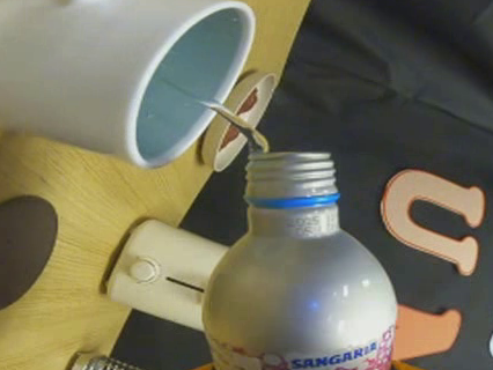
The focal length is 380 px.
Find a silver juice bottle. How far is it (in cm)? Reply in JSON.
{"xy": [297, 297], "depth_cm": 10.2}
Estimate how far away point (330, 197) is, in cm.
11.0
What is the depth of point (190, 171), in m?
0.571
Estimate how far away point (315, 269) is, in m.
0.106
